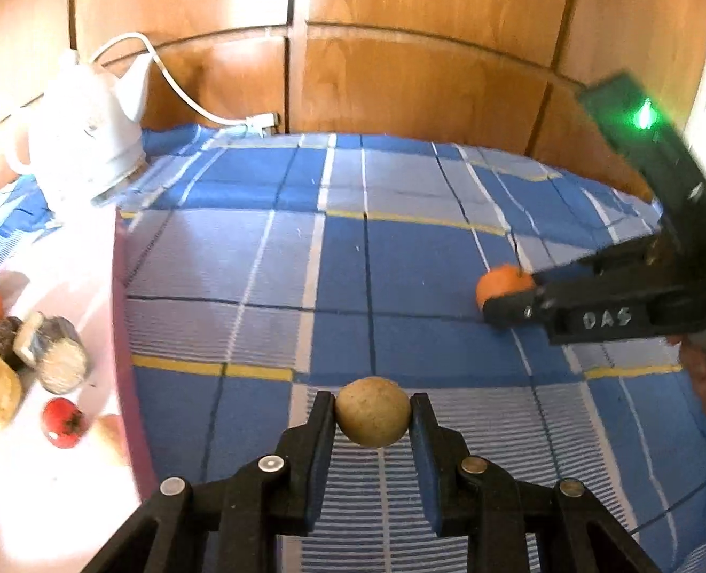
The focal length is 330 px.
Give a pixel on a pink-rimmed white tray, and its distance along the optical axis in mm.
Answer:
[122,349], 139 mm

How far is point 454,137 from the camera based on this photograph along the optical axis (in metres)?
0.455

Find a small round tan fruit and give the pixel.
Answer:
(372, 418)

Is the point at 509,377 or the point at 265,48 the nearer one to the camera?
the point at 509,377

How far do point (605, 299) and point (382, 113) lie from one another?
42.7 centimetres

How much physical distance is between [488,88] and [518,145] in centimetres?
11.3

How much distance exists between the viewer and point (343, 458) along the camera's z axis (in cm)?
13.0

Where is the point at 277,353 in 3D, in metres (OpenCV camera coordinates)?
(-0.040, 0.035, 0.168)

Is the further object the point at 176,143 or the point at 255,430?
the point at 176,143

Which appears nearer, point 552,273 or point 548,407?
point 548,407

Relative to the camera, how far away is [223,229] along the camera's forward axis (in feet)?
0.801

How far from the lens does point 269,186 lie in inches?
11.74

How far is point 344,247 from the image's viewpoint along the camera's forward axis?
24.2 centimetres

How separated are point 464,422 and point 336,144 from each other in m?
0.357

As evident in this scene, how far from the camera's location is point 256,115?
0.423 metres

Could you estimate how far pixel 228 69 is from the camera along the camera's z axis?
36.8 cm

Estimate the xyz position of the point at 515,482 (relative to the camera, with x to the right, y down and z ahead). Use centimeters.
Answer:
(4.0, 4.8, 6.3)

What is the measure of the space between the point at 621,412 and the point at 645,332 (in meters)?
0.115

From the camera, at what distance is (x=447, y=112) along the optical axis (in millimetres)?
427

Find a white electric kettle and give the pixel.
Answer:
[87, 149]
